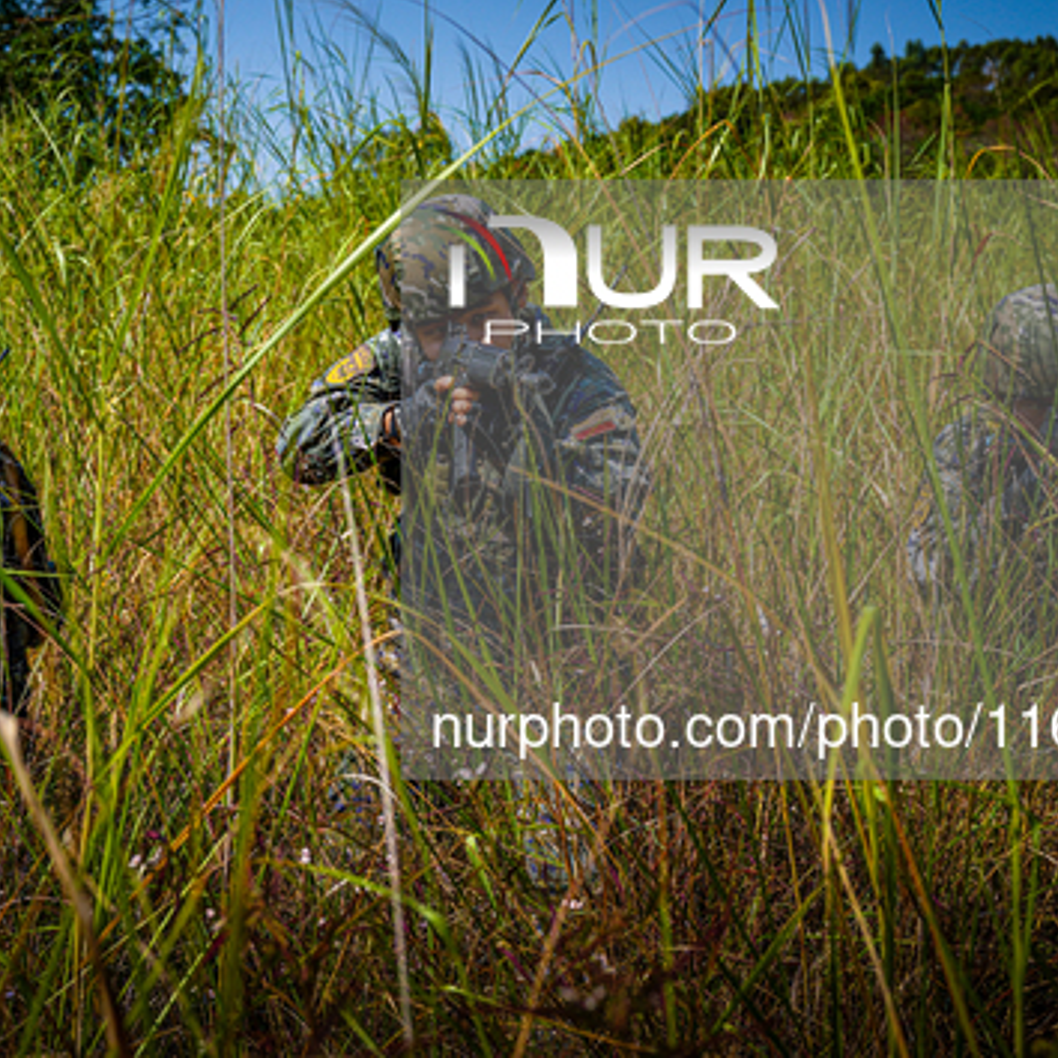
From the soldier crouching in grass at (506,440) to the rifle at (479,381) it is eleven centimetres.
The camera is separated from the rifle at (479,381) by one hundred ninety centimetres.
Relative to the camera, the soldier crouching in grass at (506,440) sits at a depth of one hundred ninety-one centimetres.
The spot at (682,745) is at a depth of one hundred thirty-four centimetres.
Comparing the spot at (428,327) with the spot at (602,766), the nearer to the camera is the spot at (602,766).
The camera is separated from the spot at (488,288) by two hundred seven centimetres.
